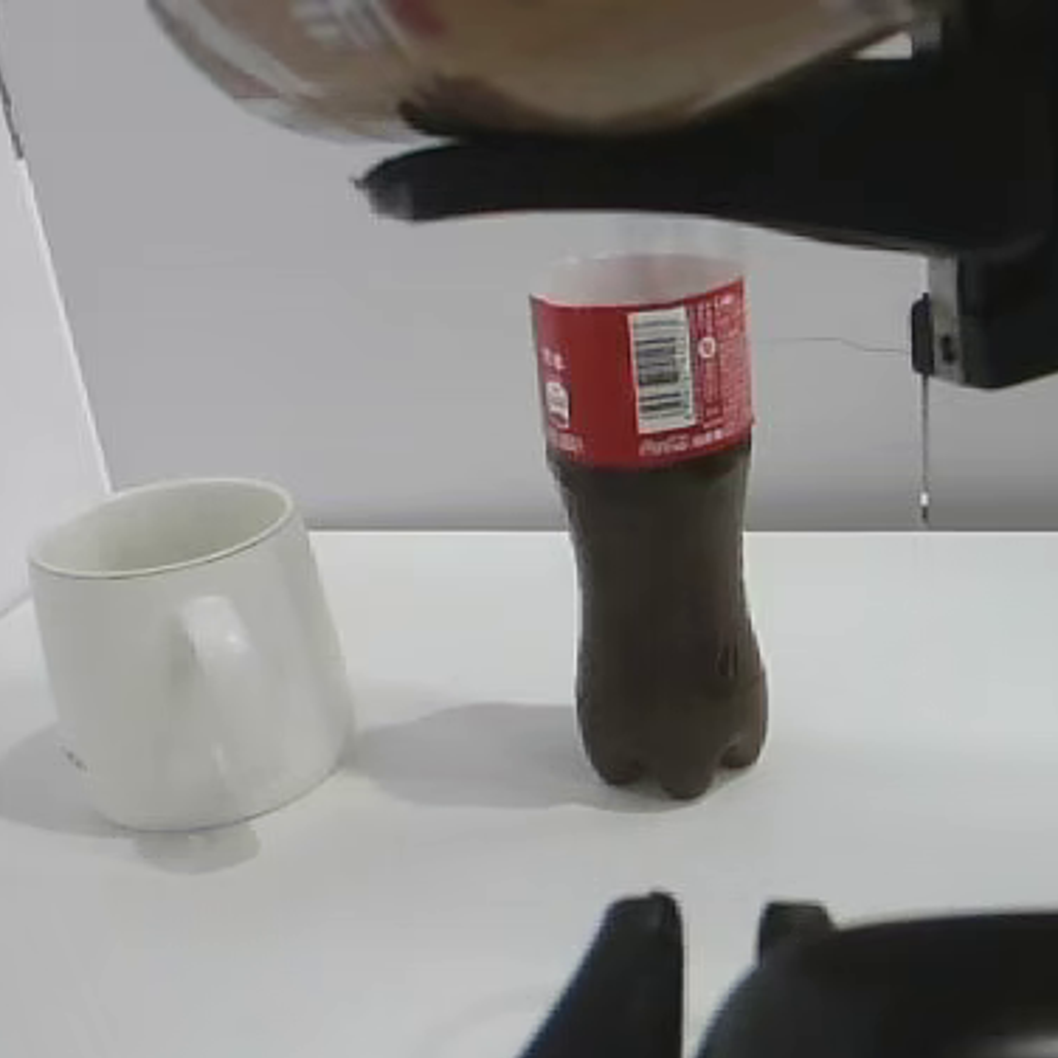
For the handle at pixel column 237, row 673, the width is 2 cm.
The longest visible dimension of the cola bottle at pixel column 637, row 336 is 16 cm.
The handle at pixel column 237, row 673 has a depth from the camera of 41 cm.
